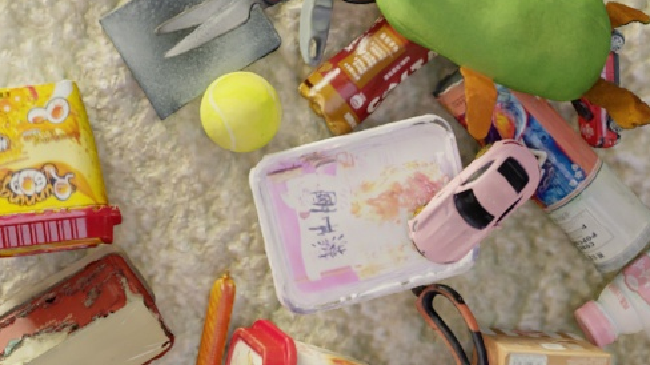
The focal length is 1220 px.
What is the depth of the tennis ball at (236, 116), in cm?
99.1
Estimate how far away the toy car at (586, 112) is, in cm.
104.8
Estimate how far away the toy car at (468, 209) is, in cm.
98.8
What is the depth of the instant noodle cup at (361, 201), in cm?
102.0
